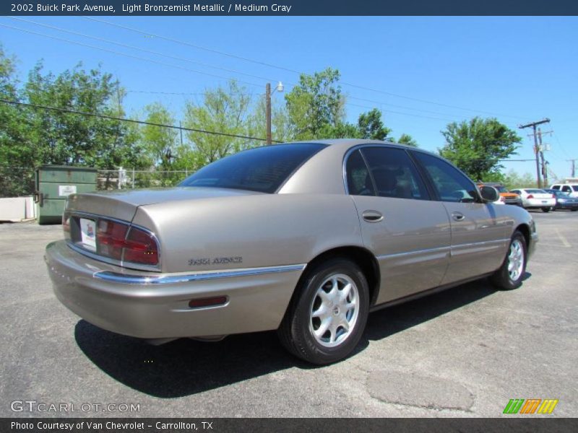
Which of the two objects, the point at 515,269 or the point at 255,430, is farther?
the point at 515,269

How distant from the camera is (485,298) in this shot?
4.45 metres

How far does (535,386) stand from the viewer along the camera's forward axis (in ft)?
8.18

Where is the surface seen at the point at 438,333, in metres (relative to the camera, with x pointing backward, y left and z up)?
(-3.37, -1.26, -0.98)

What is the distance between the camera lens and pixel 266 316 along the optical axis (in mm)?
2379

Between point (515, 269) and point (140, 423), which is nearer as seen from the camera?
point (140, 423)

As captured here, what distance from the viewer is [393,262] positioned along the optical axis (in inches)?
119

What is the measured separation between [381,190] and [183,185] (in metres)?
1.59

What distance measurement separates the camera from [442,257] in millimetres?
3504

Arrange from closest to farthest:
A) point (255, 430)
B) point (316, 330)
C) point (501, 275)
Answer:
point (255, 430), point (316, 330), point (501, 275)

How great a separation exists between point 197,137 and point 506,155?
28.0 m

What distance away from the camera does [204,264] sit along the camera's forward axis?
2131 millimetres

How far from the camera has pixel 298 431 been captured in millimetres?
2004

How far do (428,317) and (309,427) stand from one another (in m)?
2.15

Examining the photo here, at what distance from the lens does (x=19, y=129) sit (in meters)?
20.7

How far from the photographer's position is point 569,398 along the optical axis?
2.36 m

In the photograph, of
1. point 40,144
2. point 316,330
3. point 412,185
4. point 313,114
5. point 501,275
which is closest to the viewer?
point 316,330

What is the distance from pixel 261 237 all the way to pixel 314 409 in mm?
989

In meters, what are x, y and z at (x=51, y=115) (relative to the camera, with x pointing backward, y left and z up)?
(-22.25, 13.21, 5.65)

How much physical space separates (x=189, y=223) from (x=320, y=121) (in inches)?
1570

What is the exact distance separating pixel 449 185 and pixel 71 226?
3.33 m

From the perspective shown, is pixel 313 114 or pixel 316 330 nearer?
pixel 316 330

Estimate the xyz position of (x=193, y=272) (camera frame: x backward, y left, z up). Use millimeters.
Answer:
(-2107, 501, -295)
